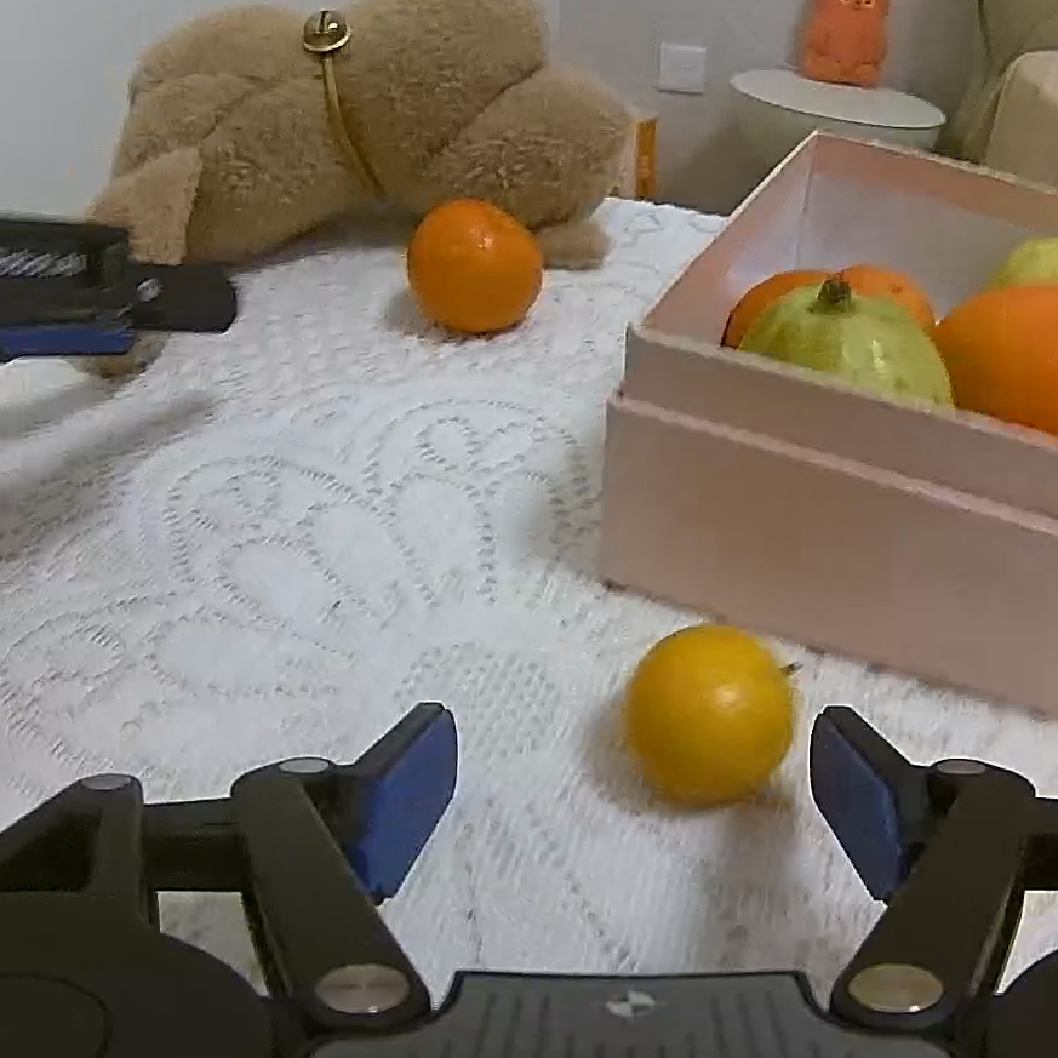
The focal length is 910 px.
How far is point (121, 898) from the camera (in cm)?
6.3
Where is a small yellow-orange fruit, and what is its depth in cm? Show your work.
Location: (708, 714)
Endpoints: (706, 623), (706, 808)
Size in the image = 808 - 623 = 185 px
Physical size ≈ 3.4 cm
Distance from the camera = focal length × physical size / size in the image = 910 × 3.4 / 185 = 16.7 cm
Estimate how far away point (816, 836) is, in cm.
16.5
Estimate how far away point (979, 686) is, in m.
0.191
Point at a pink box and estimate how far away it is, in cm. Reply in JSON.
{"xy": [1008, 542], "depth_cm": 16.7}
